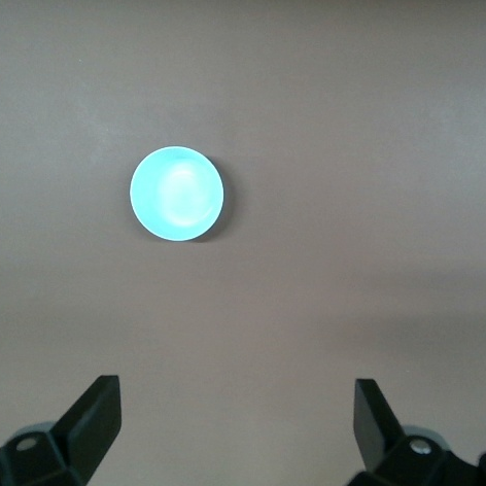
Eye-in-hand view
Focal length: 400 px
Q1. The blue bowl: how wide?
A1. About 11.9 cm.

